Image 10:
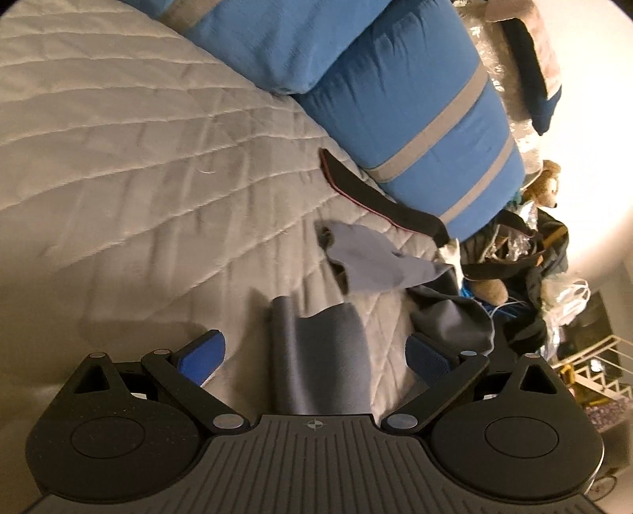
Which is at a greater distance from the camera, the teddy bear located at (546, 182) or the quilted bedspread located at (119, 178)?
The teddy bear is further.

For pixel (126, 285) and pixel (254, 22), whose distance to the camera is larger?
It would be pixel (254, 22).

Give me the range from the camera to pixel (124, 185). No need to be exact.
Roughly 14 cm from the viewpoint.

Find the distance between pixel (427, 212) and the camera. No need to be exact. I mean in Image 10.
Close to 57 cm.

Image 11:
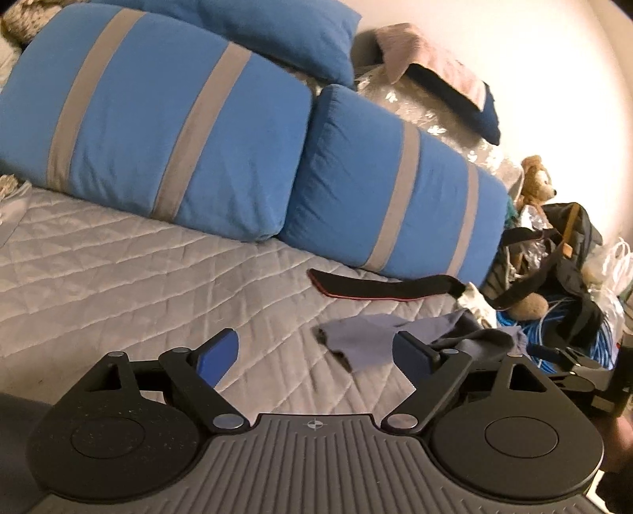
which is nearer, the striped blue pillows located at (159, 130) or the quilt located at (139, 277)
The quilt.

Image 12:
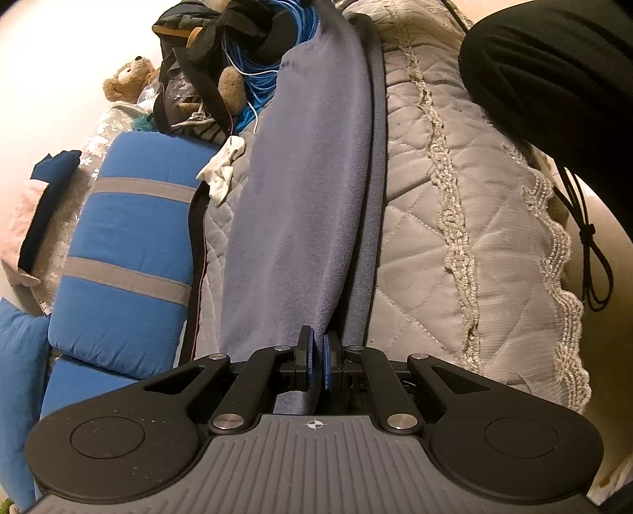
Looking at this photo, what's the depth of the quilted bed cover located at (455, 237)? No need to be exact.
Its depth is about 14 cm.

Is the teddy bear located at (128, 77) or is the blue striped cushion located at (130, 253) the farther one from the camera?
The teddy bear is the farther one.

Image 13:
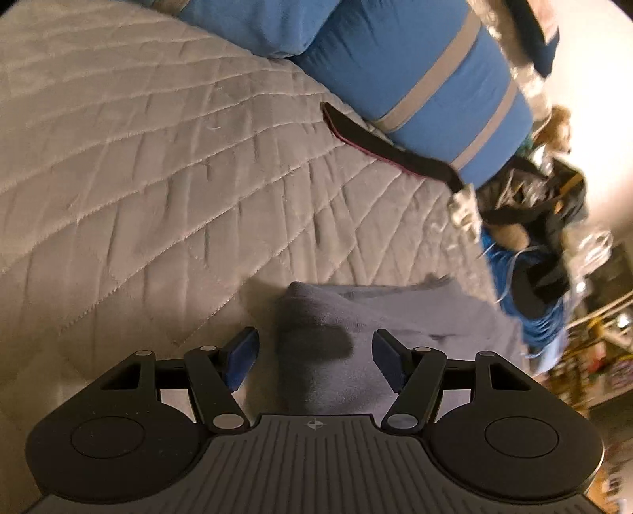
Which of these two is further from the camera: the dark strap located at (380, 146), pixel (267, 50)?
The dark strap located at (380, 146) is the more distant one.

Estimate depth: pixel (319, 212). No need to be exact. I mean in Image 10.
That's 31 cm.

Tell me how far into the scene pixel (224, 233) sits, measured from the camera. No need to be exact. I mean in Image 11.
It's about 46 cm away.

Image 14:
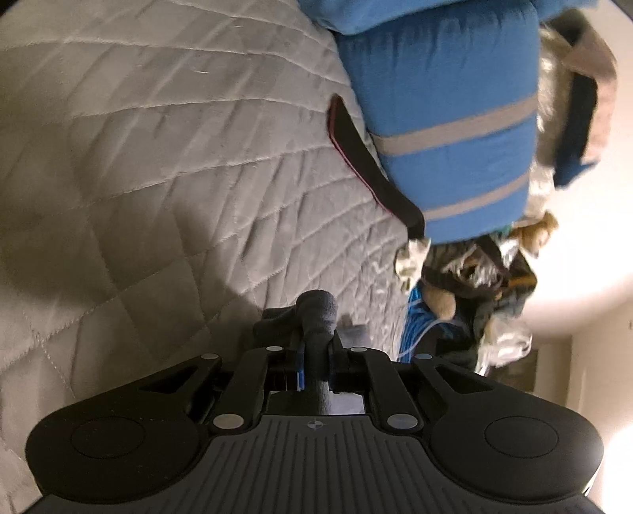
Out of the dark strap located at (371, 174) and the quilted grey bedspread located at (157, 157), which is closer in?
The quilted grey bedspread is nearer the lens.

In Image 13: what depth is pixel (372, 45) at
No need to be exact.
Its depth is about 34 cm.

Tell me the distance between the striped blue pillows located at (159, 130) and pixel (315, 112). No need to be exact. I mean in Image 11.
Around 28 cm.

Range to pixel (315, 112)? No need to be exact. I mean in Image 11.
It's 50 cm away.

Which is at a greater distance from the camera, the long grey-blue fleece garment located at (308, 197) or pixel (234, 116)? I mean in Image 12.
It's pixel (234, 116).

